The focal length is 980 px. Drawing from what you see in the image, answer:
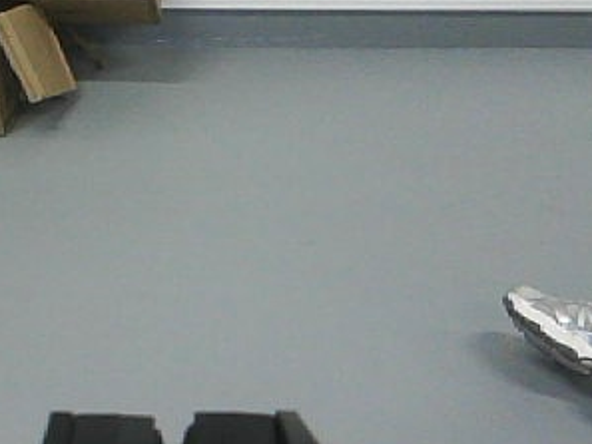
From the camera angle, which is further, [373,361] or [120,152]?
[120,152]

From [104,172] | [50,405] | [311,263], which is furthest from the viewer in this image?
[104,172]

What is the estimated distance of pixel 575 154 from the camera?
2187 mm

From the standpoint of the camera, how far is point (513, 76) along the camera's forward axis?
252.9 centimetres

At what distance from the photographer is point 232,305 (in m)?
1.659

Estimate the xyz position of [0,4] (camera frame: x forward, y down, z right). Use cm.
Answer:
(224.0, -50.6, -68.2)

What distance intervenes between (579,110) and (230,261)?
102.0cm

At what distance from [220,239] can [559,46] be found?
1272 mm

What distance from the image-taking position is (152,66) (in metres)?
2.526

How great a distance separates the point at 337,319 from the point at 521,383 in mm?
296

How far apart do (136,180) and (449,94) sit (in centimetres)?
83.0

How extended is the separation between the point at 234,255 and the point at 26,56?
725mm

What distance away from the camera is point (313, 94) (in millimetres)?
2399

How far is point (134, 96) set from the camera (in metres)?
2.359

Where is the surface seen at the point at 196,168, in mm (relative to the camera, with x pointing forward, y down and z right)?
(2068, -113, -208)

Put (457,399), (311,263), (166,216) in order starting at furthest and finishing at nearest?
(166,216) → (311,263) → (457,399)

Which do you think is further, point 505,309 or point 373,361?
point 505,309

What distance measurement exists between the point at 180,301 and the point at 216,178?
1.419 ft

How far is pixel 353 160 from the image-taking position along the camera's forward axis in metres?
2.121

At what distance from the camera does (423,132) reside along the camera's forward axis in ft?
7.360

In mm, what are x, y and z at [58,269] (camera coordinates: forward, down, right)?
(1724, 85, -420)

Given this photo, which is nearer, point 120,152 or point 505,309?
point 505,309

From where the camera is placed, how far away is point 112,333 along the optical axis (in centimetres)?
157.8
